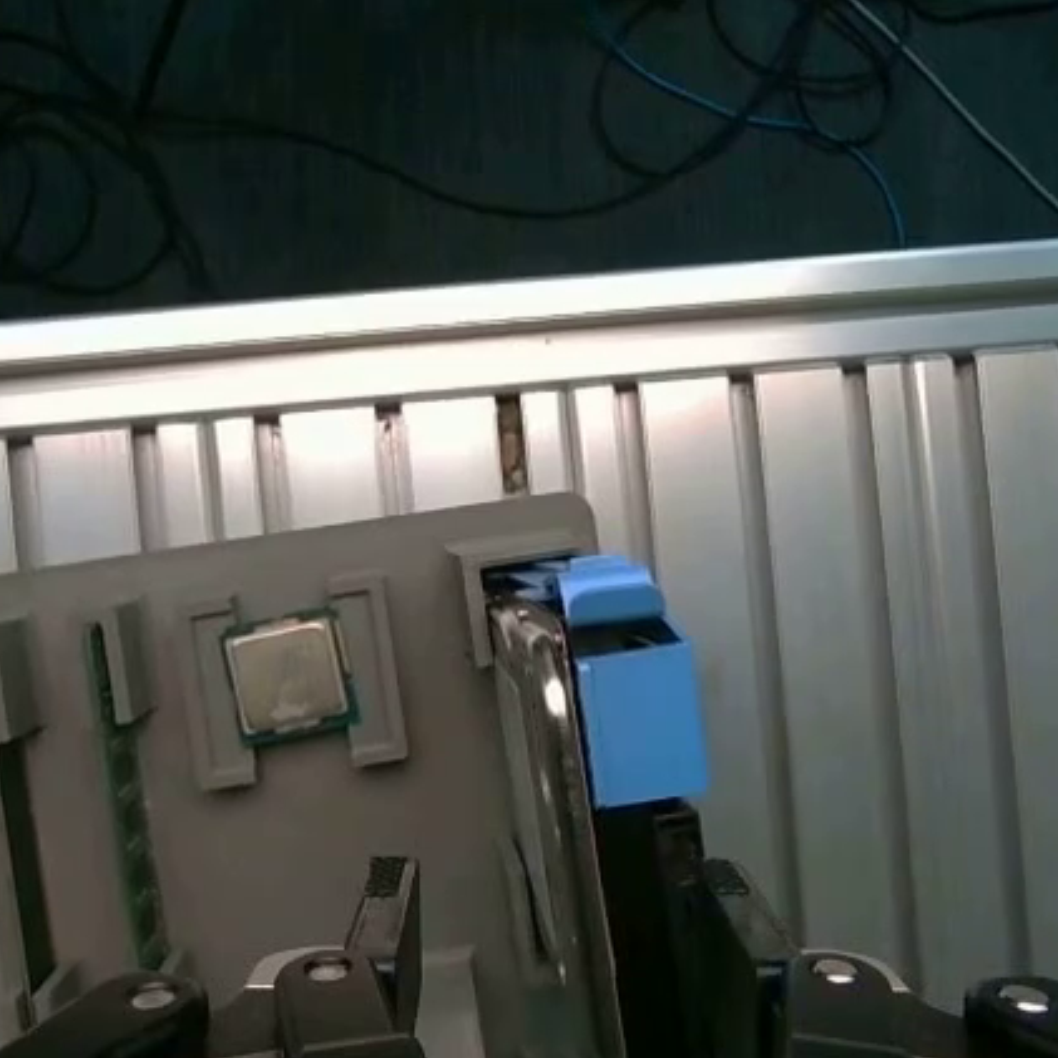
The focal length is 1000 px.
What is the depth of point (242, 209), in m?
1.168
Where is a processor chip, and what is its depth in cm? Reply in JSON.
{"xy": [287, 664], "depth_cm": 30.7}
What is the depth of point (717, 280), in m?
0.338
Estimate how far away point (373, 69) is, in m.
1.186
